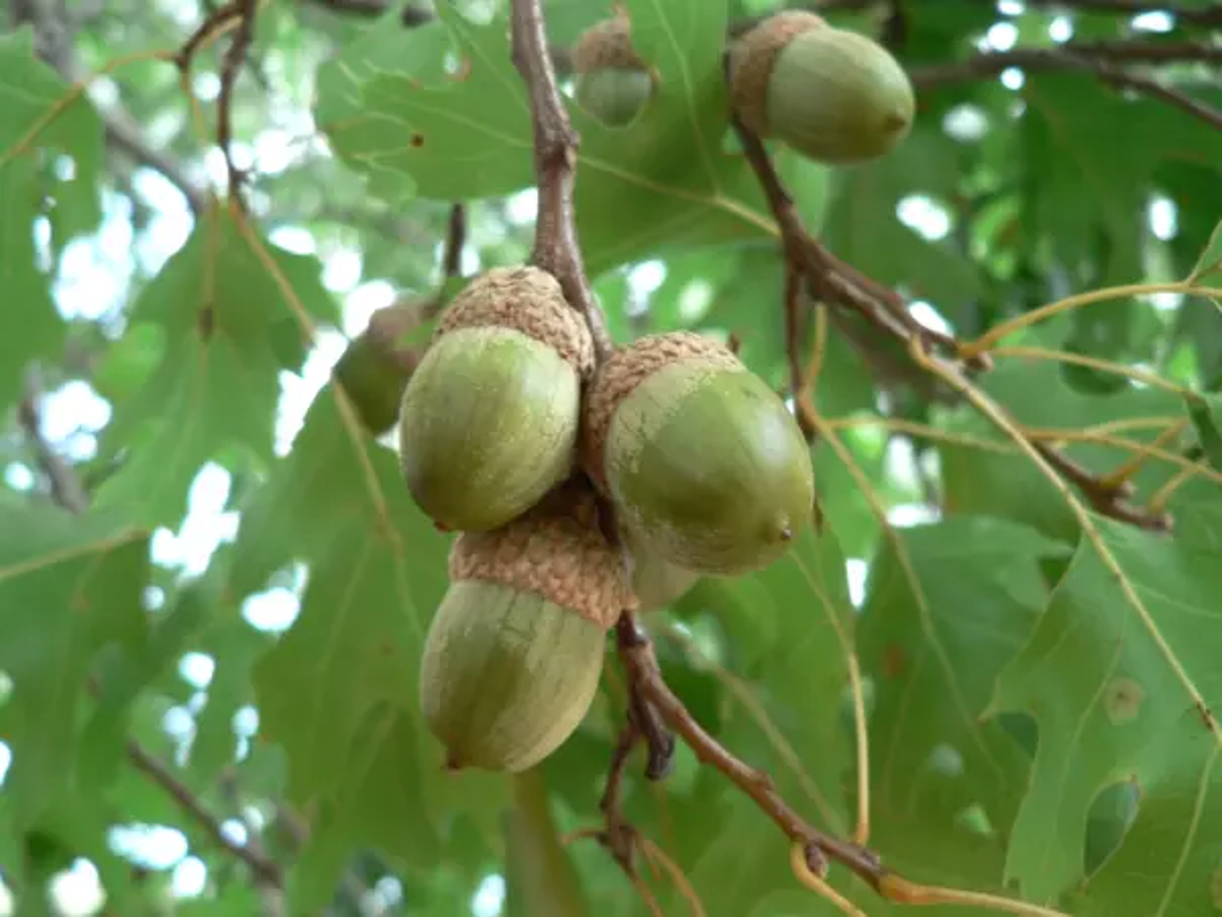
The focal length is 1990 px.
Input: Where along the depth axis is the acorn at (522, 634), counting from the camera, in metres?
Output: about 0.169 metres
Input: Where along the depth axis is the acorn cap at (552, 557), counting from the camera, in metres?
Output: about 0.173 metres
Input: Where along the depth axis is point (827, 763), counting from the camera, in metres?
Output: about 0.222 metres
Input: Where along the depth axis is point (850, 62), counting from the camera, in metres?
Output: about 0.215 metres
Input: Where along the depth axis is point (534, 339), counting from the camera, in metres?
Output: about 0.172 metres
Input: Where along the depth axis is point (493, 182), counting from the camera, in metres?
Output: about 0.214 metres
